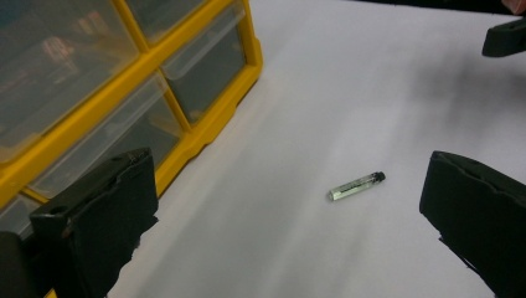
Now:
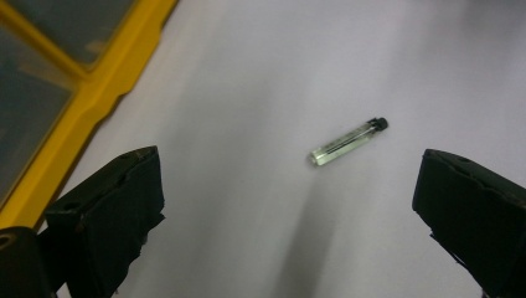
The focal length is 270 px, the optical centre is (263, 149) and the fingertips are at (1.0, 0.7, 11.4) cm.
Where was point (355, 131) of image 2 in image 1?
[361, 179]
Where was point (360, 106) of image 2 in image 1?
[367, 163]
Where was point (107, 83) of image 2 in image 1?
[201, 134]
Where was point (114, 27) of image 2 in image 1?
[210, 103]
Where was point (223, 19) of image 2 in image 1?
[277, 103]
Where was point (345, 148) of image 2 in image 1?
[354, 189]
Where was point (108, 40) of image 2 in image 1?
[205, 110]
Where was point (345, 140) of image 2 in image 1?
[354, 184]
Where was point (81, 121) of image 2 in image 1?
[181, 156]
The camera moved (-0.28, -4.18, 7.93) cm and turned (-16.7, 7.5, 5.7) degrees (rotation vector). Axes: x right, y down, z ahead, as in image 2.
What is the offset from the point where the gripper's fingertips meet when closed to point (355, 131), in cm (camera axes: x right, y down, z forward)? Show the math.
Match in image 1: (361, 179)
Lens distortion: small
With the camera's turn undone = (361, 179) rotated by (16.7, -7.5, -5.7) degrees = (322, 92)
Shift in y = 92 - 131 = -39 px
Pixels from centre = 92 - 149 = -57 px
Depth = (focal length * move down - pixels from centre * move ahead) / shift = (270 * (-4.18) - (-57) * 7.93) / (-39) = (-1128.6 - (-452.01)) / (-39) = -676.59 / (-39) = 17.3 cm
Right of the camera = (x - centre x) * depth / focal length = (355 - 263) * 17.3 / 270 = 5.9 cm
Down from the camera = (y - centre y) * depth / focal length = (131 - 149) * 17.3 / 270 = -1.2 cm
From the fingertips = (right, down, depth) - fingertips = (5.9, -1.2, 17.3) - (1.0, 0.7, 11.4) = (4.9, -1.9, 5.9) cm
If I closed now, would that point be between the fingertips? no
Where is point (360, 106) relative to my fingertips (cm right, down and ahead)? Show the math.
Match in image 1: (367, 163)
Lens distortion: small
With the camera's turn undone = (367, 163) rotated by (16.7, -7.5, -5.7) degrees = (328, 75)
Shift in x = 328 - 360 = -32 px
Pixels from centre = 328 - 263 = 65 px
Depth = (focal length * move right - pixels from centre * move ahead) / shift = (270 * (-0.28) - 65 * 7.93) / (-32) = (-75.6 - 515.45) / (-32) = -591.05 / (-32) = 18.5 cm
Right of the camera = (x - centre x) * depth / focal length = (360 - 263) * 18.5 / 270 = 6.6 cm
Down from the camera = (y - centre y) * depth / focal length = (106 - 149) * 18.5 / 270 = -2.9 cm
From the fingertips = (right, down, depth) - fingertips = (6.6, -2.9, 18.5) - (1.0, 0.7, 11.4) = (5.6, -3.6, 7.1) cm
If I closed now, would that point be between the fingertips? no
